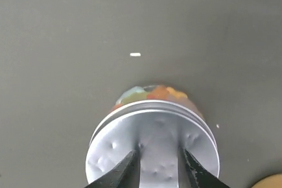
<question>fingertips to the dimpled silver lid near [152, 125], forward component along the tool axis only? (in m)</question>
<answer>0.009 m.</answer>
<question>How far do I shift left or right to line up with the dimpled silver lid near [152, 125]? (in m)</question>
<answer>Left by 0.003 m.</answer>
